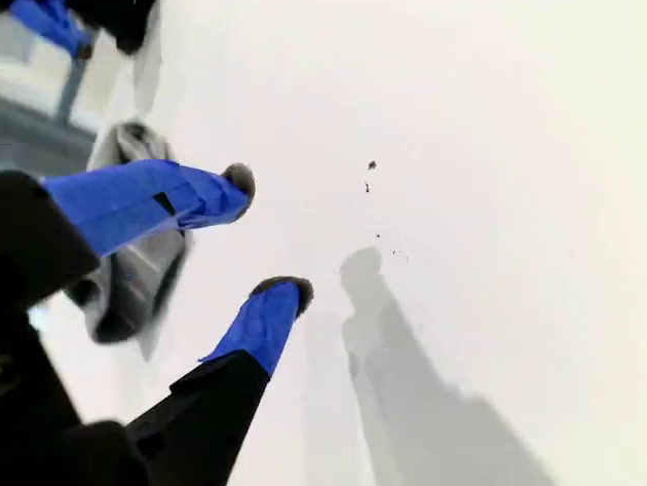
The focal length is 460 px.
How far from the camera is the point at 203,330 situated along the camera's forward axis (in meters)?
0.26

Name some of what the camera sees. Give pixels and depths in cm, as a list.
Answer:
- towel (130, 273): 33.5 cm

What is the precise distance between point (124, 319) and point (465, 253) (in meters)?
0.29

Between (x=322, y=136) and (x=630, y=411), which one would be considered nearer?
(x=630, y=411)

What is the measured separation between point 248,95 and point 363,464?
232mm

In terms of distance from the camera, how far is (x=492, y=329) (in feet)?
0.39

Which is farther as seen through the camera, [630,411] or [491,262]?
[491,262]

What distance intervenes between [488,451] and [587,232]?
0.185 feet

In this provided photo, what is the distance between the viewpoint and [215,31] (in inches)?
15.58

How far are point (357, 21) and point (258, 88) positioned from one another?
0.09 m

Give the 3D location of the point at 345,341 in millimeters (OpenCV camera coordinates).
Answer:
(8, 34, 162)

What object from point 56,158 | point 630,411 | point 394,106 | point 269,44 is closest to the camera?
point 630,411

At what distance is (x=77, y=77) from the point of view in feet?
6.83

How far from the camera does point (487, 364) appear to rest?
0.12 meters

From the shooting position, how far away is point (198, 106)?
377mm

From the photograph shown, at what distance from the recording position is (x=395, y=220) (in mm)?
157

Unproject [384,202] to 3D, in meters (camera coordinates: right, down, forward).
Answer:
(0.022, -0.014, 0.164)

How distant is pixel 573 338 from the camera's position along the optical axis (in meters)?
0.10
